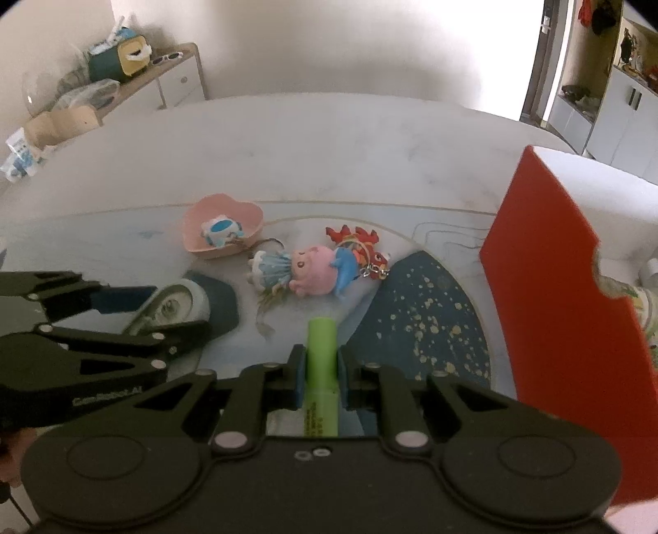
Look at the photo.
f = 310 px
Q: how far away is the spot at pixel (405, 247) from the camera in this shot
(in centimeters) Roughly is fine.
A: 24
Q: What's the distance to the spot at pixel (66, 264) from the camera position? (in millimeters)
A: 252
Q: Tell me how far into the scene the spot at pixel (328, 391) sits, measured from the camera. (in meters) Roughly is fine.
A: 0.12
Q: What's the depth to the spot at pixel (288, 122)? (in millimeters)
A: 381
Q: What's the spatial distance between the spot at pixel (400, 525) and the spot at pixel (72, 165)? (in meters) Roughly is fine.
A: 0.65
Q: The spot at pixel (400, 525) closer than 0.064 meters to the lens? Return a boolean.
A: true
